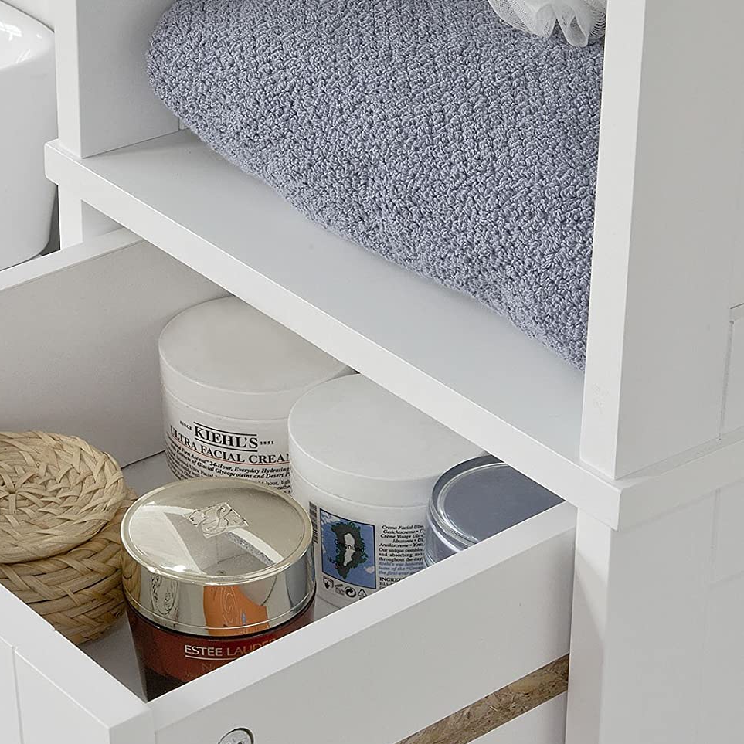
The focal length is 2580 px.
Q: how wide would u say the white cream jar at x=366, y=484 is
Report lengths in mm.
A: The white cream jar at x=366, y=484: about 73 mm.
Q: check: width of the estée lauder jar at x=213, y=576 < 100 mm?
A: Yep.
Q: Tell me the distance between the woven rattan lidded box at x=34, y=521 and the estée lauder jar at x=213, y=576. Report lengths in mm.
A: 95 mm
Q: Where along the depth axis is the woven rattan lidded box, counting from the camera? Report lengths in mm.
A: It's about 1000 mm away.
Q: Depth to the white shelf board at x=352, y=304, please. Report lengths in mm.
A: Depth: 961 mm.
